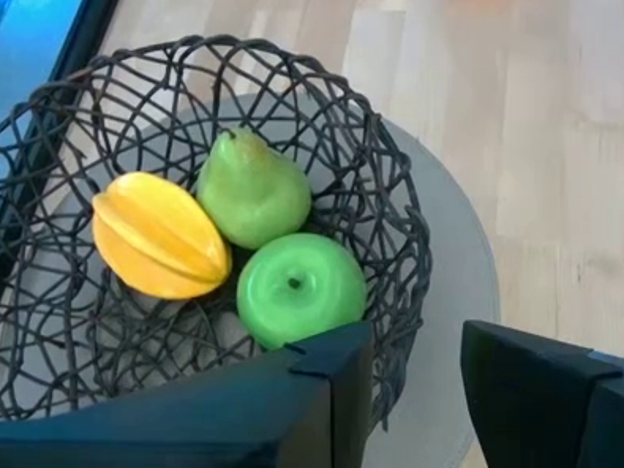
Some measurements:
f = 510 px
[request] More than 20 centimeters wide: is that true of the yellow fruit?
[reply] No
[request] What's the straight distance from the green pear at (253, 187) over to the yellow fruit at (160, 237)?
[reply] 7.1 centimeters
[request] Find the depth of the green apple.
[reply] 31.3 centimeters
